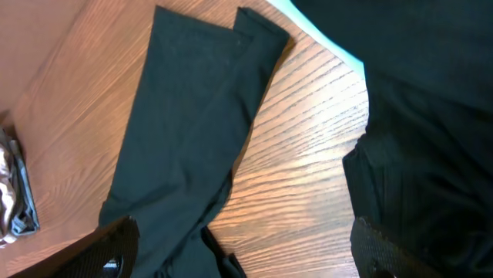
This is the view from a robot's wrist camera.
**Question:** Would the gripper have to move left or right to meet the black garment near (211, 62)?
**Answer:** Left.

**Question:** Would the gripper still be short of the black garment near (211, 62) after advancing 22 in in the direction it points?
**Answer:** No.

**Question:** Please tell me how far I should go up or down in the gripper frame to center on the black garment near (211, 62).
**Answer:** Up: 1.1 in.

